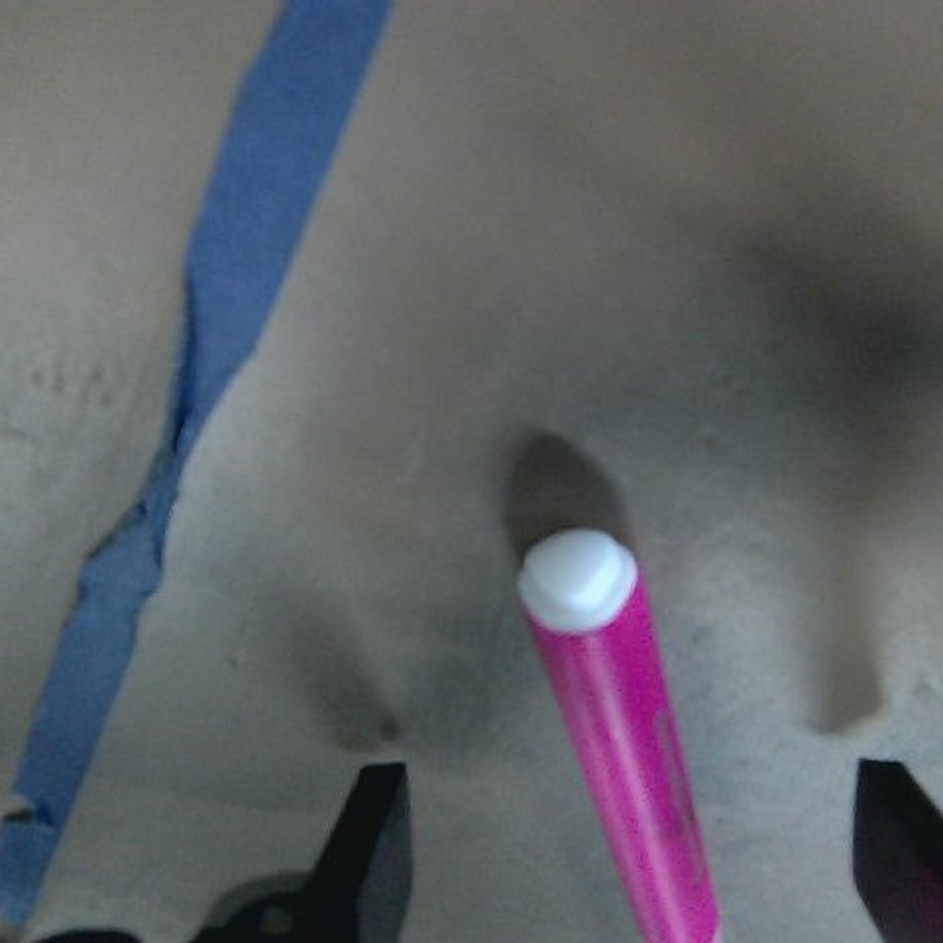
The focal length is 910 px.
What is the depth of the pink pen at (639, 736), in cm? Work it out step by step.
True span ~ 1.5 cm
Endpoints: (575, 752), (676, 727)
Apparent span = sqrt((676 - 575)**2 + (752 - 727)**2) = 104 px
Distance from the camera = focal length * true span / apparent span = 910 * 1.5 / 104 = 13.1 cm
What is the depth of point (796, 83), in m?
0.09
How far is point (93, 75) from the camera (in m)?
0.08
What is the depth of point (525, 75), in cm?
8.4
